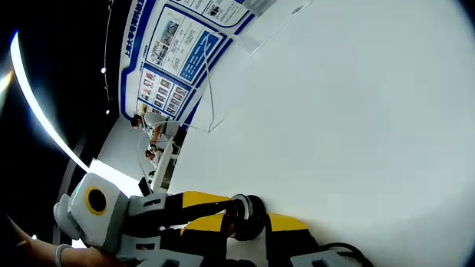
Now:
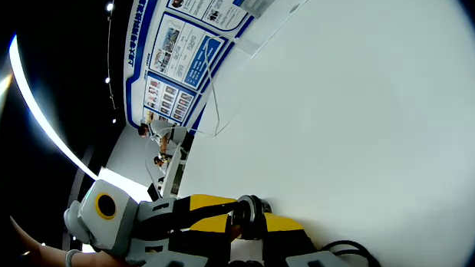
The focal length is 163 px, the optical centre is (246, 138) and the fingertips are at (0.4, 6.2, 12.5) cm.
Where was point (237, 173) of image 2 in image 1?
[229, 172]
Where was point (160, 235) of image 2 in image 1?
[152, 232]
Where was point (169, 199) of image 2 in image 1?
[161, 195]
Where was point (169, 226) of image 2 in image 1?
[161, 223]
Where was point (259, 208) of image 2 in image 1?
[254, 207]
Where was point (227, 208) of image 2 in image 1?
[221, 206]
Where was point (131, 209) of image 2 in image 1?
[122, 204]
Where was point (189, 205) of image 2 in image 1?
[181, 202]
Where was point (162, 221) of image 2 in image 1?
[153, 217]
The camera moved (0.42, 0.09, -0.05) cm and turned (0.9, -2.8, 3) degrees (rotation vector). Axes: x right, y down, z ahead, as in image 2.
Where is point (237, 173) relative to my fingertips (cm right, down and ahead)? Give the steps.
Match in image 1: (229, 172)
Lens distortion: small
Corrected for the turn = (229, 172) rotated by (-0.9, 2.8, -3) degrees = (239, 175)
Parallax in x = 239 - 237 = 2 px, too small to triangulate
Depth by eye ≈ 21.8 cm
Right of the camera = (x - centre x) × depth / focal length = (237 - 246) × 21.8 / 163 = -1.2 cm
Down from the camera = (y - centre y) × depth / focal length = (173 - 138) × 21.8 / 163 = 4.7 cm
From the fingertips = (right, down, depth) - fingertips = (-1.2, 4.7, 21.8) - (0.4, 6.2, 12.5) = (-1.6, -1.5, 9.3) cm
Is that point where the fingertips would close? no
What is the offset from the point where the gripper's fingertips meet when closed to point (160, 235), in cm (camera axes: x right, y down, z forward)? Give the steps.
Match in image 1: (152, 232)
Lens distortion: too large to triangulate
Depth by eye ≈ 14.1 cm
Right of the camera ≈ -9.6 cm
Down from the camera ≈ 10.9 cm
From the fingertips = (right, down, depth) - fingertips = (-9.6, 10.9, 14.1) - (0.4, 6.2, 12.5) = (-10.0, 4.7, 1.6) cm
Is that point where the fingertips would close? no
